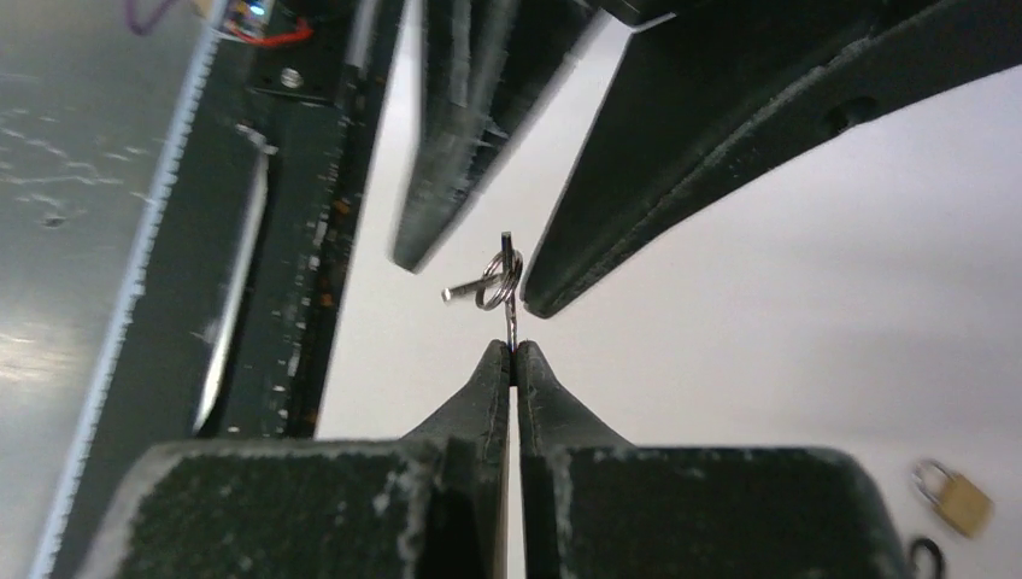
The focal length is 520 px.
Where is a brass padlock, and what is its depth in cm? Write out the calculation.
Pixel: (963, 506)
Edges: (936, 513), (966, 478)
Size in pixels = √((966 - 936)² + (513 - 478)²) = 46 px
Real size ≈ 3.7 cm
Distance = focal length · real size / size in pixels = 520 · 3.7 / 46 = 41.8 cm
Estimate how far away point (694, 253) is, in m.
0.431
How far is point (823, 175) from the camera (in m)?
0.469
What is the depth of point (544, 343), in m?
0.396
